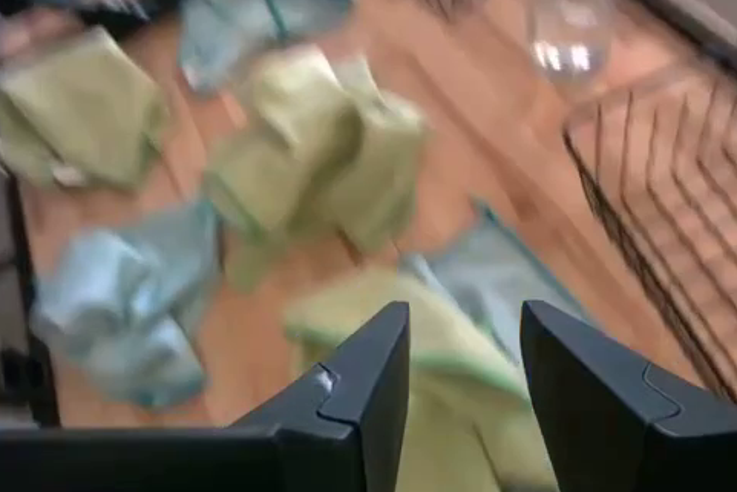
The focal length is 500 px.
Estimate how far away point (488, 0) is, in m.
0.548
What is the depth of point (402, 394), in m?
0.088
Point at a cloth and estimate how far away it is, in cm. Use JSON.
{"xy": [118, 308], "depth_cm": 43.9}
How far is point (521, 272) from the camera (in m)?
0.428
